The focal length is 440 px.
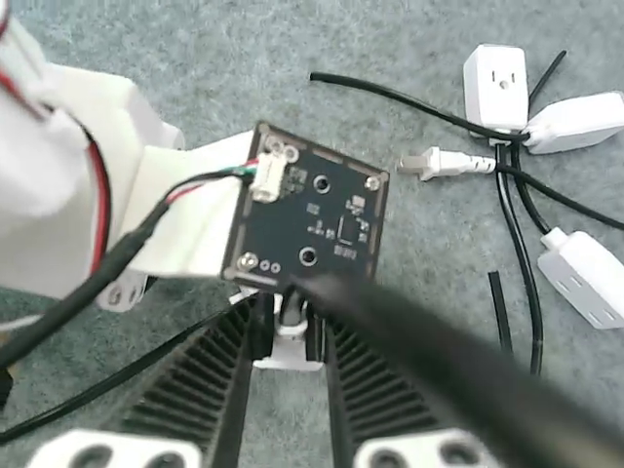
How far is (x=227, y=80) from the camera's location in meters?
0.273

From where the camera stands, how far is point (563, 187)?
265 mm

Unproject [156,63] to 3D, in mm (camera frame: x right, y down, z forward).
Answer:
(-91, -100, 268)

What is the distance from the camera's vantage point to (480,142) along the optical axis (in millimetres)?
272

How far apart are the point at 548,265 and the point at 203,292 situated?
0.598ft

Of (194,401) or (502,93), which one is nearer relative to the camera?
(194,401)

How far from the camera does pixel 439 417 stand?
0.266 feet

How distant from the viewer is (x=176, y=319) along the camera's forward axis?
0.217 meters

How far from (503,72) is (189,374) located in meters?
0.234

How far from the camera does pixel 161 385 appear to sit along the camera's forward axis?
9.0 cm

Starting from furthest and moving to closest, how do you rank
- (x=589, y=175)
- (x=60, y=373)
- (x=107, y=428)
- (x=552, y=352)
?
(x=589, y=175), (x=552, y=352), (x=60, y=373), (x=107, y=428)

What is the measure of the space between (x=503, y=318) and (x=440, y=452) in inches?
7.12

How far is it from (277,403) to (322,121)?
6.44 inches

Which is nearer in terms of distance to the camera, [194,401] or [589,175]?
[194,401]

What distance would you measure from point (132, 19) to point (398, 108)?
0.175 meters

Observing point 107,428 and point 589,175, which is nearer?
point 107,428

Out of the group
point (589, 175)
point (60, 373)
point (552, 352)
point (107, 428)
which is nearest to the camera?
point (107, 428)

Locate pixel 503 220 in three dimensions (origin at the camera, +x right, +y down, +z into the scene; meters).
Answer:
(0.112, -0.005, 0.254)

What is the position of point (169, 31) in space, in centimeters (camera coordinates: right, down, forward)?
(-8.7, -12.4, 27.7)

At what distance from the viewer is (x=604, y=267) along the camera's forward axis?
219 millimetres

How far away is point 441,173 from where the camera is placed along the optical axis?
25.2 centimetres

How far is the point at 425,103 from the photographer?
0.878 ft

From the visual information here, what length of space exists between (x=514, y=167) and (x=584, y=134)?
0.044m
